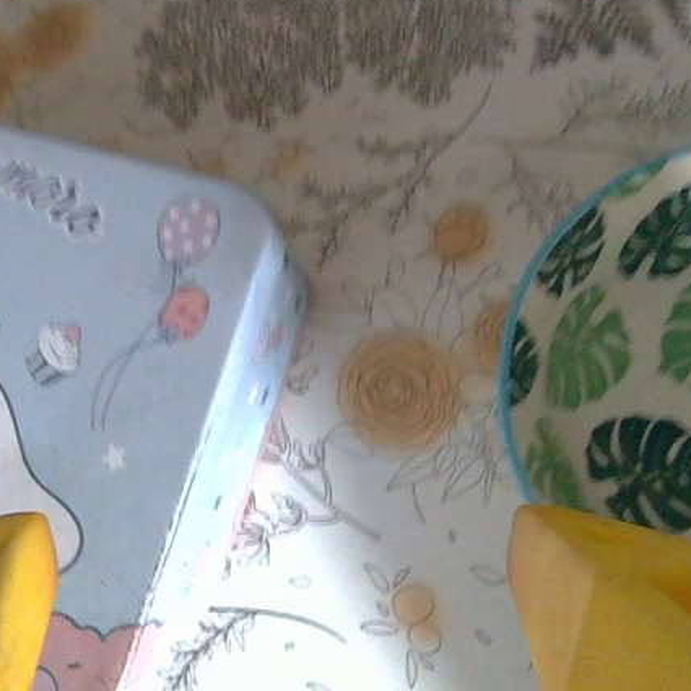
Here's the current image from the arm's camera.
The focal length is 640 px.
How far does the TCP still need to travel forward to reach the level of the green leaf-patterned round bowl @ 660,382?

8.4 cm along the approach axis.

In order to align with the green leaf-patterned round bowl @ 660,382, should the arm translate left or right?

Going by the photo, right.

